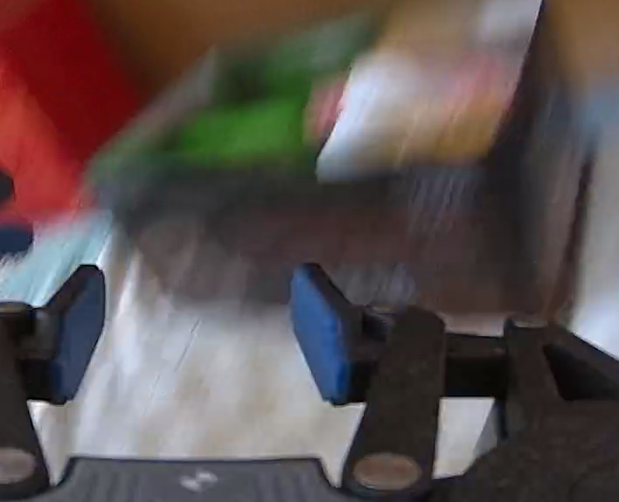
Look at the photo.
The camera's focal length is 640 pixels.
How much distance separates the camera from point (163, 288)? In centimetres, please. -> approx. 32.0 centimetres
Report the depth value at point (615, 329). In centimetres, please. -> approx. 20.0 centimetres
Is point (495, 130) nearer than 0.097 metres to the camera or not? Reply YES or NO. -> NO
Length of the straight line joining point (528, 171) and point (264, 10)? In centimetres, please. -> approx. 26.0 centimetres
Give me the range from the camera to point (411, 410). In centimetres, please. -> approx. 7.4 centimetres
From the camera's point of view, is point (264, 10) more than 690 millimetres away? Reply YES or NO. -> NO
